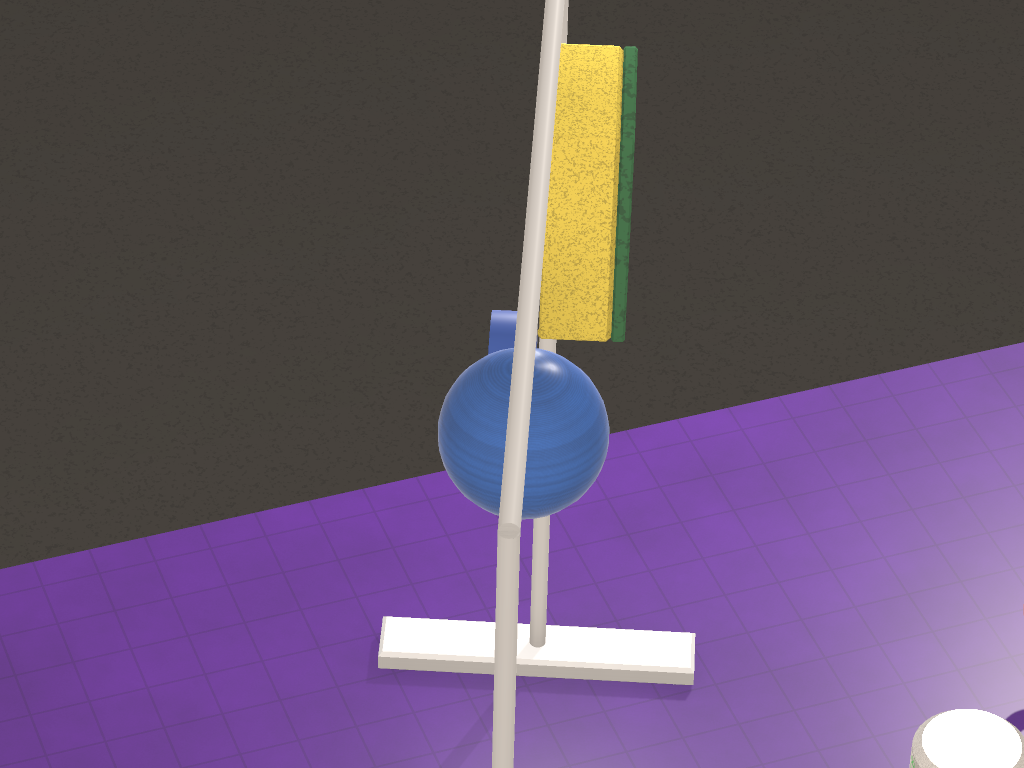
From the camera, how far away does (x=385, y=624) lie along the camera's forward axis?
77.67 inches

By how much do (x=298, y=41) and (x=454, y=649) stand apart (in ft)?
5.958

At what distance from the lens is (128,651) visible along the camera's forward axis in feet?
6.466

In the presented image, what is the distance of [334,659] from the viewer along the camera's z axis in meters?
1.969

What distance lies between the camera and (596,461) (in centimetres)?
148.8

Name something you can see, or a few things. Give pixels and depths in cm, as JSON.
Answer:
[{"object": "sponge", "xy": [590, 195], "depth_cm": 161.6}]

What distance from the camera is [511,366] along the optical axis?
4.860 ft

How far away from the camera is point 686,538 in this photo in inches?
80.59

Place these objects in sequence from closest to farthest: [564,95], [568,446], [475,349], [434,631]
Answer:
[568,446], [564,95], [434,631], [475,349]

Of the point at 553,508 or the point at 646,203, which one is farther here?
the point at 646,203

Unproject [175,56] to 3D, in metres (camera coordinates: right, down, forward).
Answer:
(-0.320, -0.312, 3.683)

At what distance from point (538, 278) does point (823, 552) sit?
0.589 metres

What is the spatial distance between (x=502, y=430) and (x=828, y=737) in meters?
0.516

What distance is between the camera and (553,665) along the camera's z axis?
6.412 ft

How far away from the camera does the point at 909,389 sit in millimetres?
2148

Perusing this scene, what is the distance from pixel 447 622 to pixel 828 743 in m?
0.204

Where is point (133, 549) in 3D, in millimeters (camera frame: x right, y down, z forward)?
(-199, 87, 2031)
